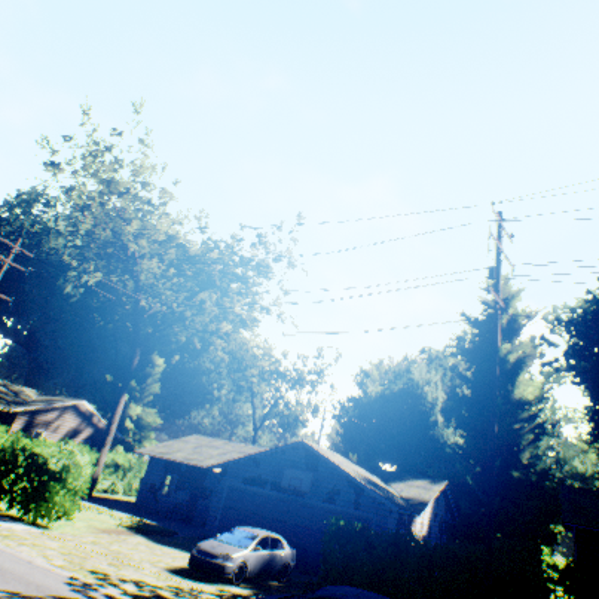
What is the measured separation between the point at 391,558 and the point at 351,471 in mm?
11705

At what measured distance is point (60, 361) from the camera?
7262 centimetres

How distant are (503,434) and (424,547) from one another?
27.2 m

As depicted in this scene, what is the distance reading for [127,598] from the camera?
1368cm

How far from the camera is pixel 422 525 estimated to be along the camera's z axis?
29879 millimetres

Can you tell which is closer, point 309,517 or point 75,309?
point 309,517

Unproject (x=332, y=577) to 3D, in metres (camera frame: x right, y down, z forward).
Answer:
(1.05, 8.05, 15.03)

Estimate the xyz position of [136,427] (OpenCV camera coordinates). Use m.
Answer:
(-20.40, 15.79, 64.44)

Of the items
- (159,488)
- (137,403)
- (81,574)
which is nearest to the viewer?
(81,574)

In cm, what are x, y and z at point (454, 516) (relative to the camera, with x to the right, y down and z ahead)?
(1160, 1582, 3662)

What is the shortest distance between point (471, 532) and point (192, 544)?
21.5 meters

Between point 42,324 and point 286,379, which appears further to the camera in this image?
point 42,324

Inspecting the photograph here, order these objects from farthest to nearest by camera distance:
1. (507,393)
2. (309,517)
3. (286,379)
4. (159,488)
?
1. (286,379)
2. (507,393)
3. (159,488)
4. (309,517)

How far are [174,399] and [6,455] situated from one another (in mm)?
54416

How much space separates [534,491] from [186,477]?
83.7ft

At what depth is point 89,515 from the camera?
27954 millimetres

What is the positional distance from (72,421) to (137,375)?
1925cm

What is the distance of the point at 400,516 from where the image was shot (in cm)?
2589

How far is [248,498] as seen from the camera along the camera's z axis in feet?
91.4

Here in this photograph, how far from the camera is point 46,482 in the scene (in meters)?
21.3

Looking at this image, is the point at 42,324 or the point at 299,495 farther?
the point at 42,324

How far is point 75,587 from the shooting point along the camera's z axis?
1368 centimetres

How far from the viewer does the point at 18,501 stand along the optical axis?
22.2 metres
